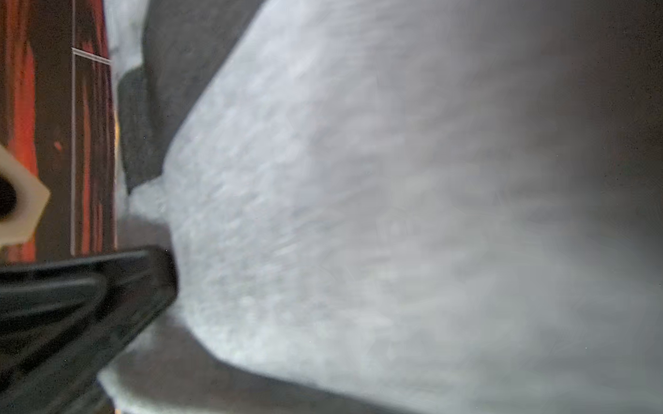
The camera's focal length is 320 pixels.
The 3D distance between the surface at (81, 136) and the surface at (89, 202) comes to 4 in.
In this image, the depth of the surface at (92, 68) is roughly 18 in.
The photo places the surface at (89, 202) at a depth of 18 in.
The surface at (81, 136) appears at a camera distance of 18 in.
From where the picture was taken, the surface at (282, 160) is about 2 in away.
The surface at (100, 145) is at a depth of 18 in.
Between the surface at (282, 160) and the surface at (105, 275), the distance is 2 in.
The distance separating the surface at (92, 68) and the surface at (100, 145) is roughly 4 in.
